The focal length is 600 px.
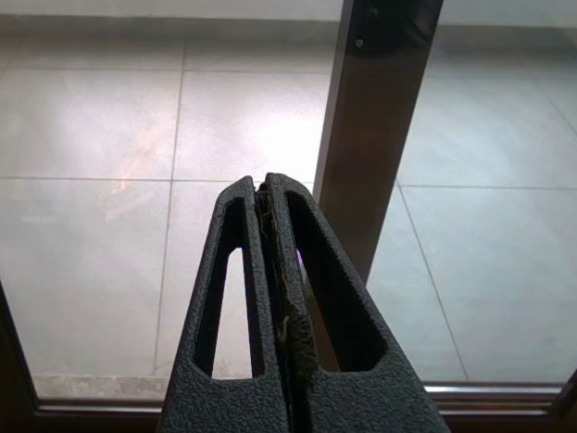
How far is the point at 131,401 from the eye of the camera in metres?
0.936

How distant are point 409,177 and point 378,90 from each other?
0.119 metres

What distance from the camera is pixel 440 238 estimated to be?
0.747 m

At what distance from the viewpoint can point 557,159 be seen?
2.192ft

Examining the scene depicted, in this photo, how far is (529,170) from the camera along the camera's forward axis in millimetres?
676

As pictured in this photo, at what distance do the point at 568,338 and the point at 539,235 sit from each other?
0.800 feet

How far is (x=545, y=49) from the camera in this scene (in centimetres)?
56.8

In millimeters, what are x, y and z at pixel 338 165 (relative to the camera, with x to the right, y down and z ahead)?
(53, -57, 681)

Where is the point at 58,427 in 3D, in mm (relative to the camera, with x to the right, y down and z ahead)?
(-386, 354, 948)

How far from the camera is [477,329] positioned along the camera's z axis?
878 mm

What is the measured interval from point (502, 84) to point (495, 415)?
0.618 m

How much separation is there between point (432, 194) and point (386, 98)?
0.445 feet

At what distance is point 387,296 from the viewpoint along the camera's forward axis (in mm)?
819

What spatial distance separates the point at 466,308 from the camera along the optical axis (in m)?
0.843

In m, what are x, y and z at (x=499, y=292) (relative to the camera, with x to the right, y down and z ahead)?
(0.275, 0.101, 0.826)

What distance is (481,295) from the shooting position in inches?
32.54
